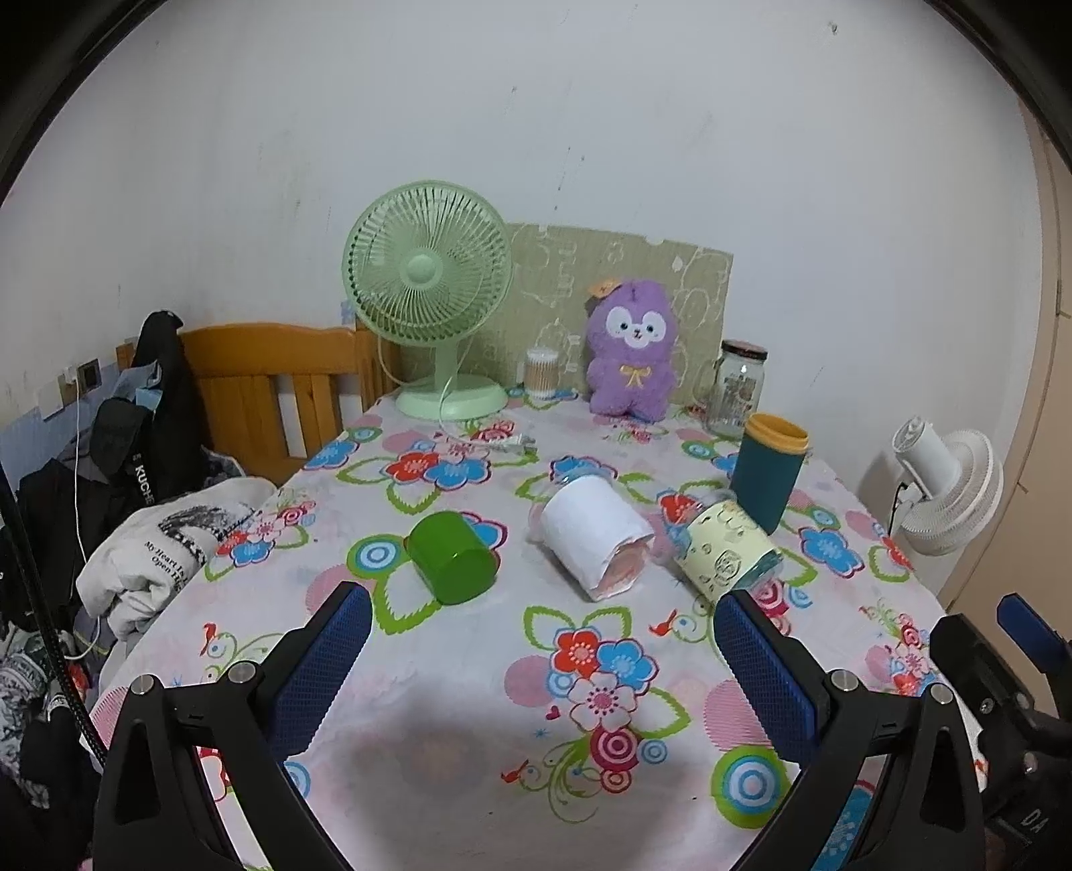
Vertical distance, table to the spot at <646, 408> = 22 millimetres.
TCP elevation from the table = 129 millimetres.
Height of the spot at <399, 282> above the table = 197 millimetres.
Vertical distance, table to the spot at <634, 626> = 0 millimetres.
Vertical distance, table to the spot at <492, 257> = 226 millimetres.
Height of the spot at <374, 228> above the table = 270 millimetres.
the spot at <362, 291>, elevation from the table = 188 millimetres.
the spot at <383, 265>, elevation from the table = 220 millimetres.
